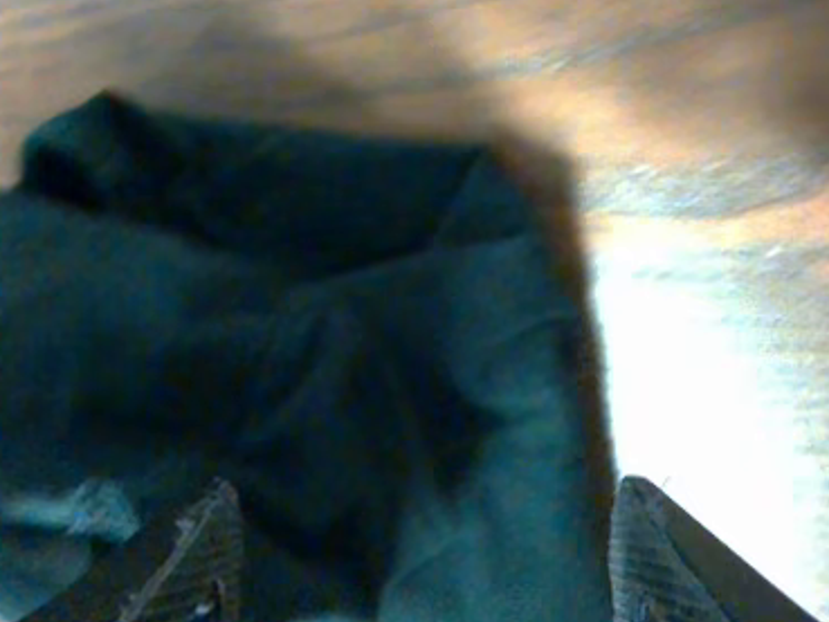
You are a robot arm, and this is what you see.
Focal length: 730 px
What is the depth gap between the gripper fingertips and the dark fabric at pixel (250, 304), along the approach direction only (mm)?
77 mm.
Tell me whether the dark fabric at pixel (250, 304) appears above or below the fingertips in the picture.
Above.
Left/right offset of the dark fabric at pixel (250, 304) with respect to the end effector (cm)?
Left by 4.1 cm.
